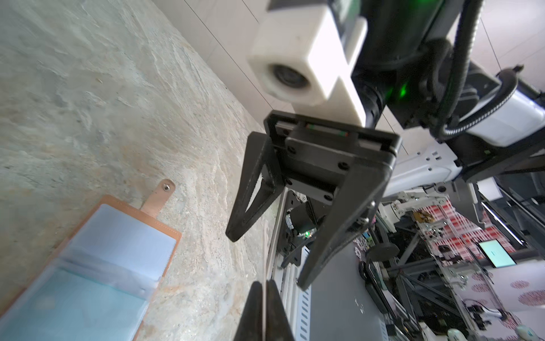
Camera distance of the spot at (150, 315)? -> Roughly 21.5 cm from the viewpoint.
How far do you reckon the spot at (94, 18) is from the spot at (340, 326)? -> Roughly 78.0 cm in a straight line.
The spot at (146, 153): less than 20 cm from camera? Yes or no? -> No
